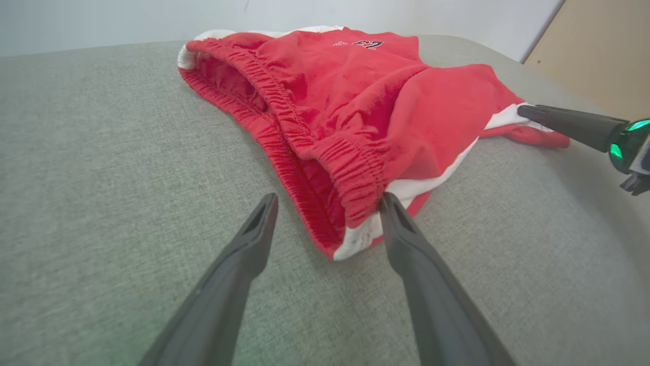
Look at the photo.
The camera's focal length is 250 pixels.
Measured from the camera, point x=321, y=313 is 10.7 cm away.
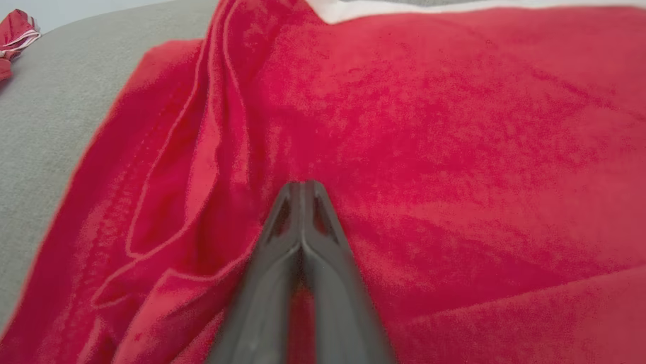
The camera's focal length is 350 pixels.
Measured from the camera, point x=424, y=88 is 11.9 cm away.
